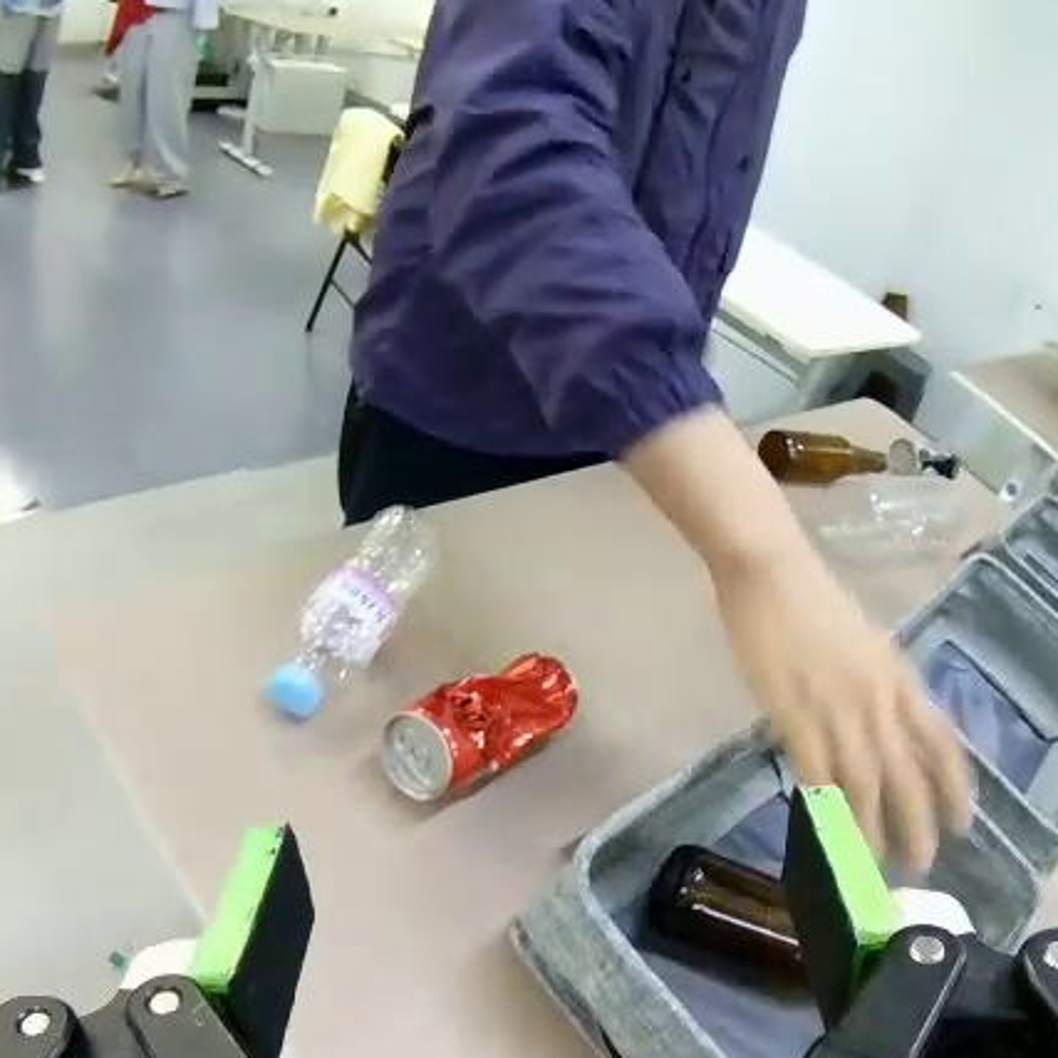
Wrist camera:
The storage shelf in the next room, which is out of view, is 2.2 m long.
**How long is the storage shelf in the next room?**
2.2 m

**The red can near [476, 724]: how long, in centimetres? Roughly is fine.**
13 cm

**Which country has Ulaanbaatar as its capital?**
Mongolia

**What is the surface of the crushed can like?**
It is shiny and red, with crumpled dents and creases.

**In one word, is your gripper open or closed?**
Open

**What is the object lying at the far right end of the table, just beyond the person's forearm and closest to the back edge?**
A brown glass bottle

